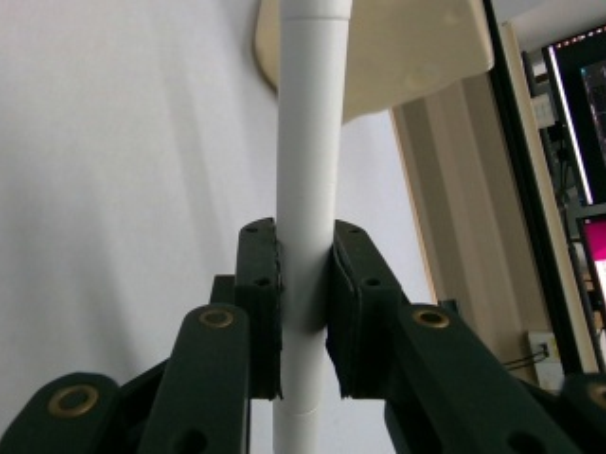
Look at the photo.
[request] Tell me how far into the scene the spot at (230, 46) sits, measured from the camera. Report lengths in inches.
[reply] 8.5 in
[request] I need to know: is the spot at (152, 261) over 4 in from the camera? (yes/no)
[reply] yes
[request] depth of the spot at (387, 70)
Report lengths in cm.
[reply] 21.8 cm
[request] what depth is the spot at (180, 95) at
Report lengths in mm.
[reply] 175 mm
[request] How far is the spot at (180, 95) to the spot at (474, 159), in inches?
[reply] 52.8 in
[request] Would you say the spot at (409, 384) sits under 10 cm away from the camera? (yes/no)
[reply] yes
